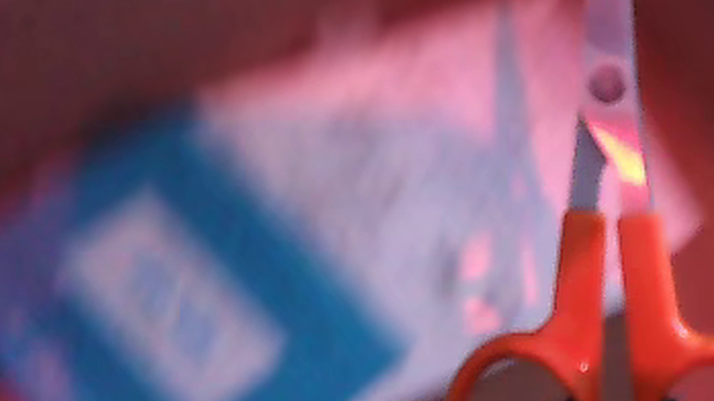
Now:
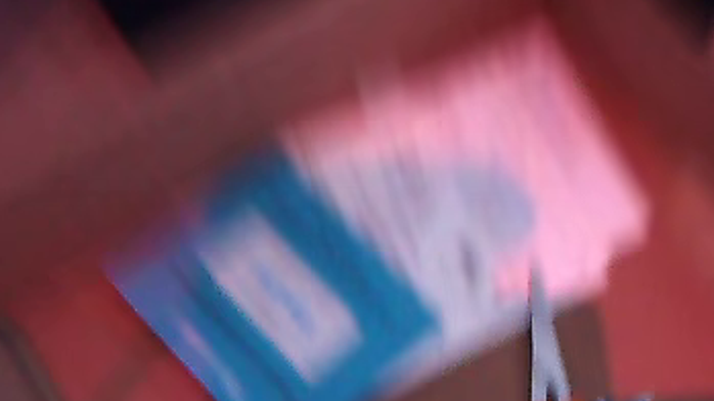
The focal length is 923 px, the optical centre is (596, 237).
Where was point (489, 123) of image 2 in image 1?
[482, 84]
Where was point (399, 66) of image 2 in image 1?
out of view
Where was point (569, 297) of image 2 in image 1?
hidden
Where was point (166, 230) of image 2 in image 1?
[13, 201]
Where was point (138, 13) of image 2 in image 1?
out of view
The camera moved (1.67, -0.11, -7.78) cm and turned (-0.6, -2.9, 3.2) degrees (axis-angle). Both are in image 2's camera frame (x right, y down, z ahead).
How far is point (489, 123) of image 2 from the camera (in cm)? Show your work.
In image 1: (482, 84)
Lens distortion: small
Without the rotation = (482, 84) rotated by (0.6, 2.9, -3.2) degrees = (520, 80)
Shift in y = 80 - 123 = -43 px
Pixels from centre = 80 - 237 = -157 px
Depth = (focal length * move down - pixels from centre * move ahead) / shift = (923 * (-0.11) - (-157) * (-7.78)) / (-43) = (-101.53 - 1221.46) / (-43) = -1322.99 / (-43) = 30.8 cm
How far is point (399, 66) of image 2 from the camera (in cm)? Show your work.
In image 1: out of view, so can't triangulate
Estimated depth ≈ 29.7 cm
